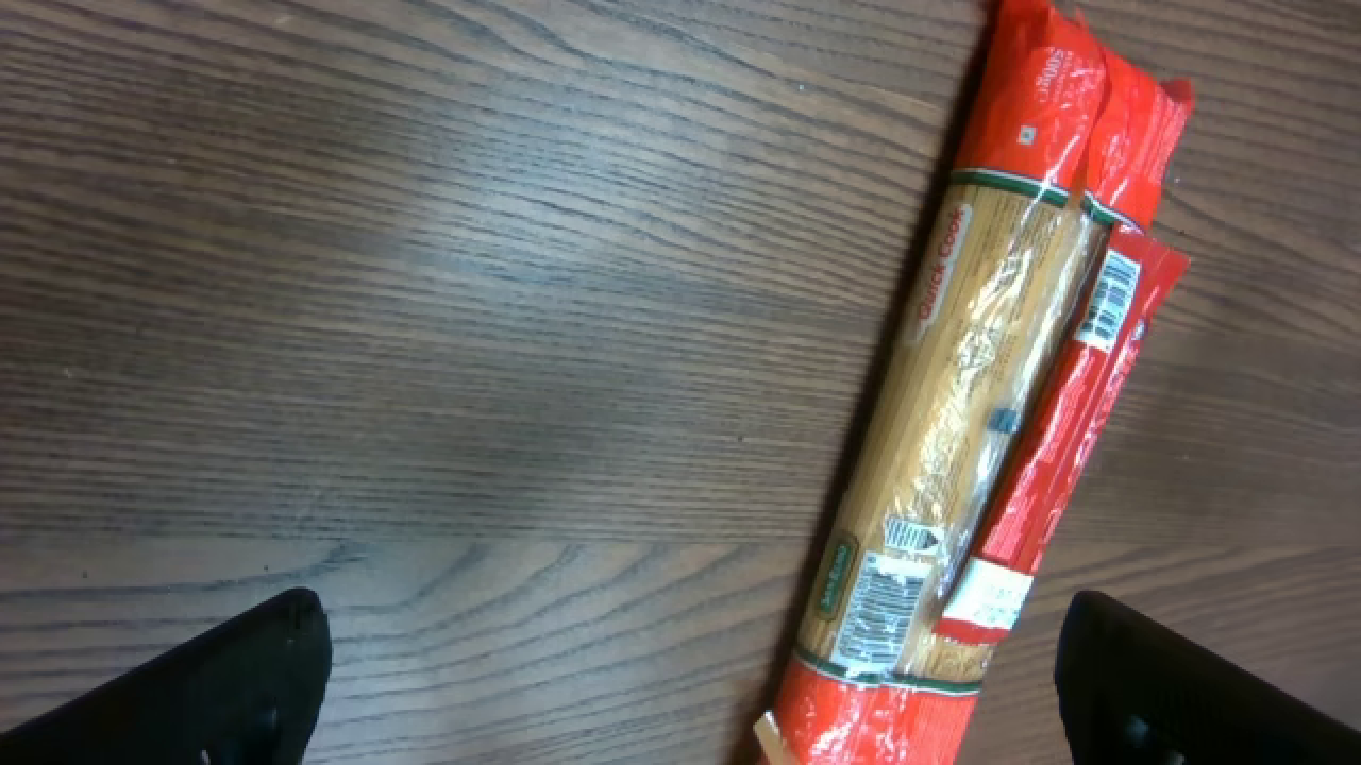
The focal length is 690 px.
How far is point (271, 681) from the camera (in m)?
0.080
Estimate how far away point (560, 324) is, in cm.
21.1
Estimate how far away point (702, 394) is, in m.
0.233
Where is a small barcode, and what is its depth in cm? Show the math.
Pixel: (1113, 296)
Opposite edges: (1092, 346), (1126, 259)
Span in pixels = √((1126 − 1092)² + (346 − 259)²) = 93 px
True span ≈ 3.2 cm
Depth = focal length × true span / span in pixels = 690 × 3.2 / 93 = 23.7 cm
